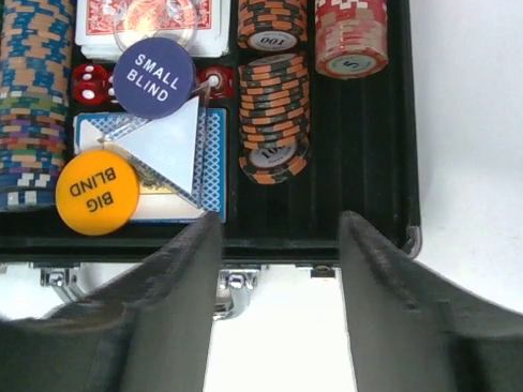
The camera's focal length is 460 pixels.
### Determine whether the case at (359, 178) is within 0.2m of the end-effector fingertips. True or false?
True

